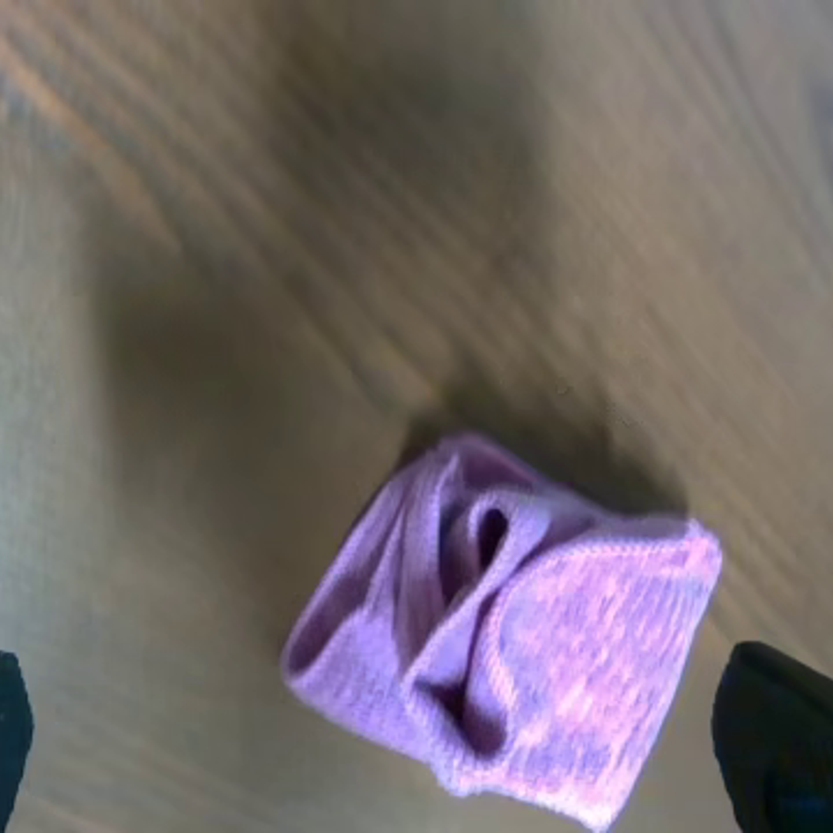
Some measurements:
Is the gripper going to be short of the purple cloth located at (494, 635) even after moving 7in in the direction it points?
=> No.
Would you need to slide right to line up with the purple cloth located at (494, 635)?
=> Yes.
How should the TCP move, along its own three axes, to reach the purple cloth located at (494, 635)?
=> Right 1.6in; down 3.1in; forward 3.8in.
